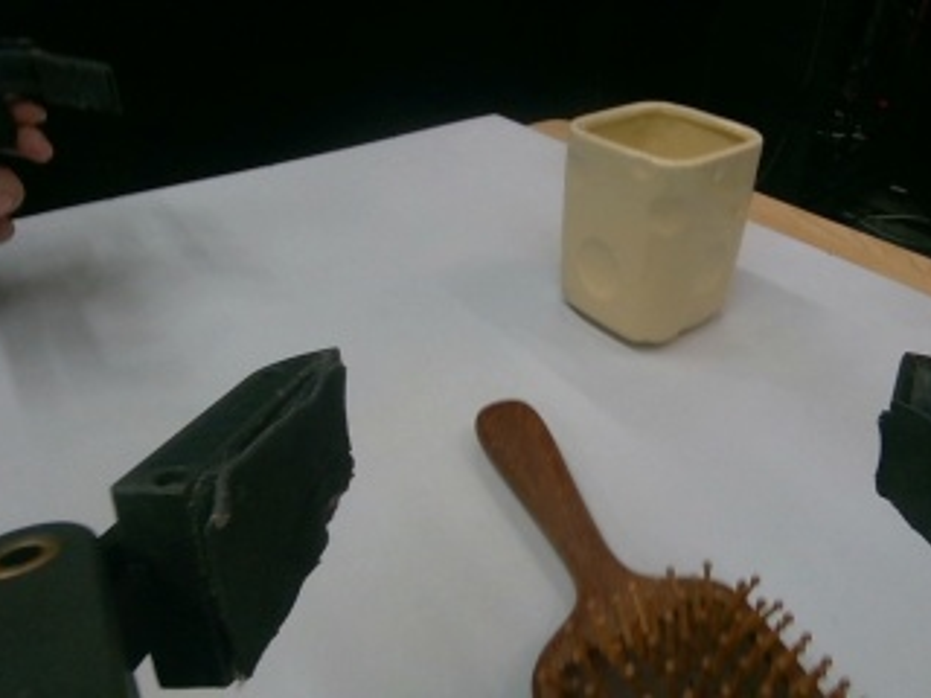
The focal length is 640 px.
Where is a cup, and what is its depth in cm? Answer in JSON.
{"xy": [656, 237], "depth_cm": 31.0}
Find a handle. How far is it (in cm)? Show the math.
Pixel: (513, 431)
Edge pixels: (527, 511), (571, 483)
Span in the image = √((571 - 527)² + (511 - 483)²) = 52 px
Actual span ≈ 2.1 cm
Depth = focal length × actual span / span in the image = 640 × 2.1 / 52 = 25.8 cm
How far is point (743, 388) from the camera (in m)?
0.332
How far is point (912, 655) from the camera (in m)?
0.218
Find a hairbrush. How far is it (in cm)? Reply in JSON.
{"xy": [664, 635], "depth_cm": 19.5}
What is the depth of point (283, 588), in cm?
7.4
